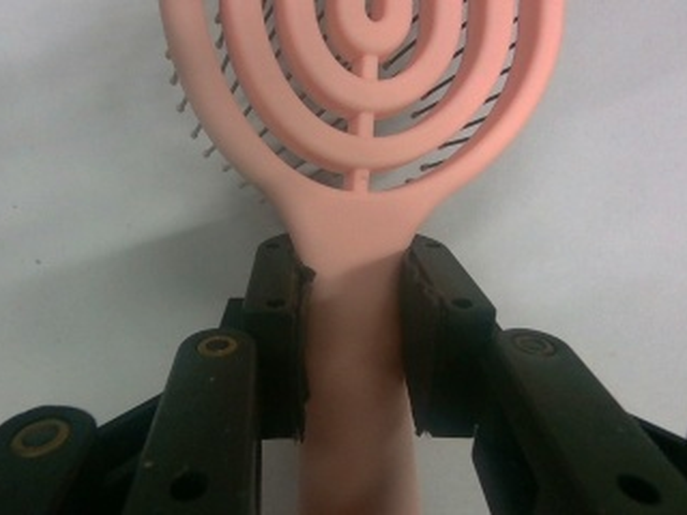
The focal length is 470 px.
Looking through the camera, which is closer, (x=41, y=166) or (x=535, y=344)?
(x=535, y=344)

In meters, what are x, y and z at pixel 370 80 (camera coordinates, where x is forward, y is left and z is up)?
(0.085, -0.005, 0.032)

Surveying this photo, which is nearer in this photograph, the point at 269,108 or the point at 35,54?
the point at 269,108

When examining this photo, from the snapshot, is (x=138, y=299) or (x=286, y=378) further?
(x=138, y=299)

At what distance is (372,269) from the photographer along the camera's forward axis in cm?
8.8

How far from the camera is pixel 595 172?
0.427 ft

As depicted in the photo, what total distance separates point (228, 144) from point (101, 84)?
0.205 feet

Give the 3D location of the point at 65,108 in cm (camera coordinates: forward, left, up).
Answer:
(11.5, 7.3, 3.9)

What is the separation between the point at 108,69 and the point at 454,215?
0.099 m

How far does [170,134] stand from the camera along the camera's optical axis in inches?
4.65

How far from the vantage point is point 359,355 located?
86mm

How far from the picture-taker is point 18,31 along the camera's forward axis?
11.4 cm

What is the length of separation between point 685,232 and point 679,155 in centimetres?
2.1

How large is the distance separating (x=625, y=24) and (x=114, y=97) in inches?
5.40

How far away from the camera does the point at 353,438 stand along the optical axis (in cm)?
8.3

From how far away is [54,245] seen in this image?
0.378ft

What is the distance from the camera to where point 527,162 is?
12.8 cm
